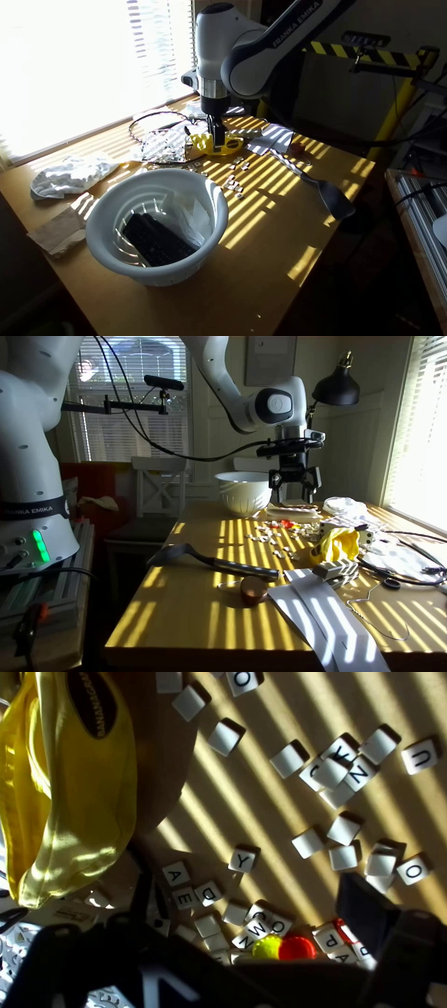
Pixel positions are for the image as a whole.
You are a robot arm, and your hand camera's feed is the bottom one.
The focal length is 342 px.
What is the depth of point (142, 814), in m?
0.288
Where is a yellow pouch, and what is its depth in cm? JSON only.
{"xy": [89, 788], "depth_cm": 23.7}
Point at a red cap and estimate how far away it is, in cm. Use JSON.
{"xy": [298, 948], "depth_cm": 29.6}
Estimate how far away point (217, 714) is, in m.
0.252
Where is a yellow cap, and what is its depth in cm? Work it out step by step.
Pixel: (266, 947)
Edge pixels: (254, 946), (280, 947)
Size in the image = √((280 − 254)² + (947 − 946)²) = 26 px
Real size ≈ 2.2 cm
Depth = focal length × real size / size in the image = 342 × 2.2 / 26 = 28.9 cm
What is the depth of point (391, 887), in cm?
27.6
